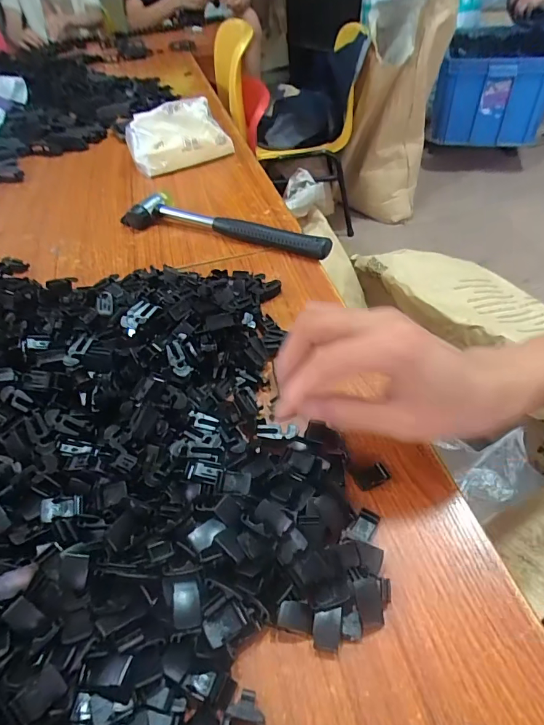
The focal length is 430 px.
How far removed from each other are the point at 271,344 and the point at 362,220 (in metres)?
1.444

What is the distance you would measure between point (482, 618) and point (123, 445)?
20.8 centimetres

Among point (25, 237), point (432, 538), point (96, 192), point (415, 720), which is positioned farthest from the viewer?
point (96, 192)

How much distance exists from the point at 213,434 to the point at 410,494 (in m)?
0.124

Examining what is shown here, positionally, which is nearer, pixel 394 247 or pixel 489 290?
pixel 489 290

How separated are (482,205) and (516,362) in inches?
69.25

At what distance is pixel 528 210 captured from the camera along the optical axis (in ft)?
5.470

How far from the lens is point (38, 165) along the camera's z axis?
0.690 metres

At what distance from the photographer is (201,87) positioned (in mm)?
963

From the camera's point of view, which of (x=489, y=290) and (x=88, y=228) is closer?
(x=88, y=228)

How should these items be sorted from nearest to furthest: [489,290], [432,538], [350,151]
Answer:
[432,538] < [489,290] < [350,151]

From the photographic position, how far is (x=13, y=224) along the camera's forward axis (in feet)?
1.766

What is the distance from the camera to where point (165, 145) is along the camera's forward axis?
602mm

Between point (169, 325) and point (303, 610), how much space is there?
203 millimetres

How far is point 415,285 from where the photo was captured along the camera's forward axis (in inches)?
32.38

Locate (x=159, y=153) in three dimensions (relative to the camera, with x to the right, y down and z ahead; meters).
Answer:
(-0.154, -0.287, 0.590)

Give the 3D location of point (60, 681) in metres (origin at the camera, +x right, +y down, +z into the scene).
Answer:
(-0.087, 0.131, 0.176)

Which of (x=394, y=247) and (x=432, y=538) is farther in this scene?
(x=394, y=247)

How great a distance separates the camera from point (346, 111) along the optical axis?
1.334m

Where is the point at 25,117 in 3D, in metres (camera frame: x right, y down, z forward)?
(-0.470, -0.466, 0.818)

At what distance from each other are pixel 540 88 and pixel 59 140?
1959 millimetres

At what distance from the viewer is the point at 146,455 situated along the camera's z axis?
0.258m

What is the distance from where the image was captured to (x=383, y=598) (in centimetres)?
21.0
